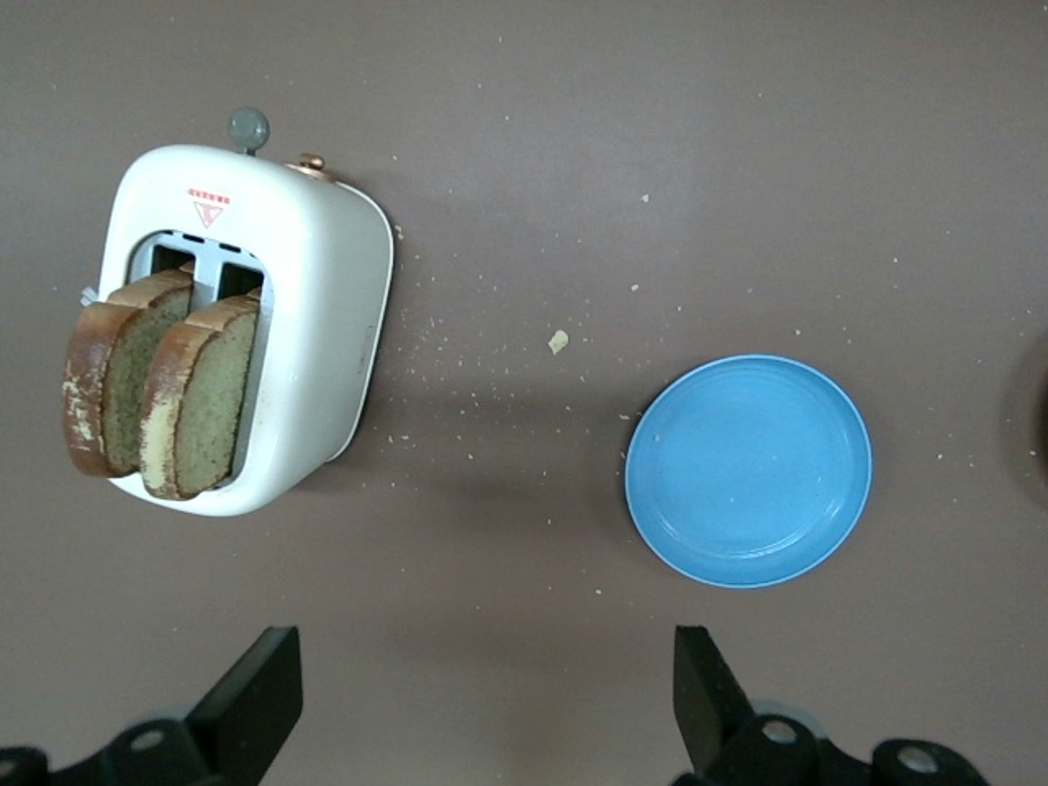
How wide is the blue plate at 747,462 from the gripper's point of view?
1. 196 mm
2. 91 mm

1. 196 mm

